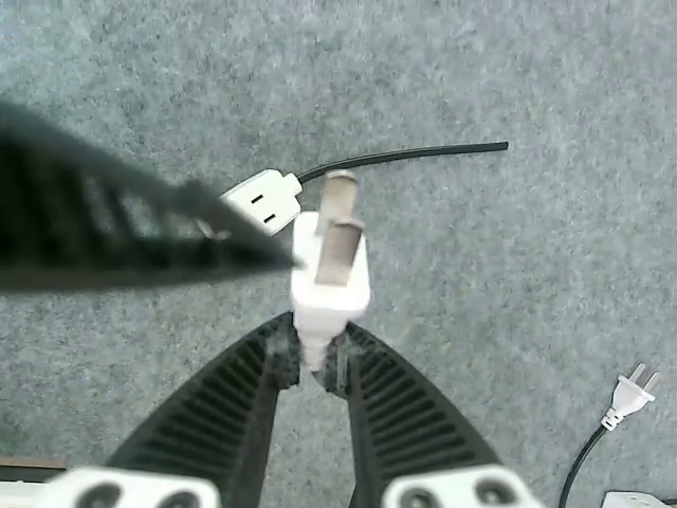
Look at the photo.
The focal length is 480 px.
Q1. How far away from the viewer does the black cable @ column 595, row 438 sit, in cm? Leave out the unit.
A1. 34.7

